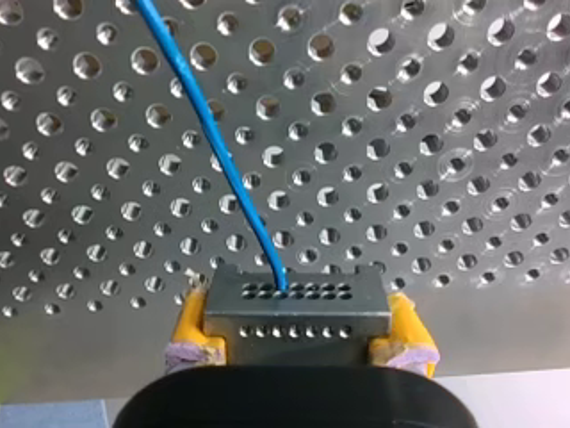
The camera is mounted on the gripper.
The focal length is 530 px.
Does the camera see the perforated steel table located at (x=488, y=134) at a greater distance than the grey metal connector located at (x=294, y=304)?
yes
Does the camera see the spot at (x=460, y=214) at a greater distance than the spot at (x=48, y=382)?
no
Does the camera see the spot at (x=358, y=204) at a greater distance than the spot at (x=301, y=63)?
yes
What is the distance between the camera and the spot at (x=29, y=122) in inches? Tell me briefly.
Looks like 7.7 inches.
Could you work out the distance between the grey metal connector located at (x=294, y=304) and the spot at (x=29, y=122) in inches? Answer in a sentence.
It comes to 5.3 inches.
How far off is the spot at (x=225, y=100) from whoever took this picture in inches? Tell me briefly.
Maybe 7.6 inches.
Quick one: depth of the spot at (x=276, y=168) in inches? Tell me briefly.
Approximately 8.2 inches.
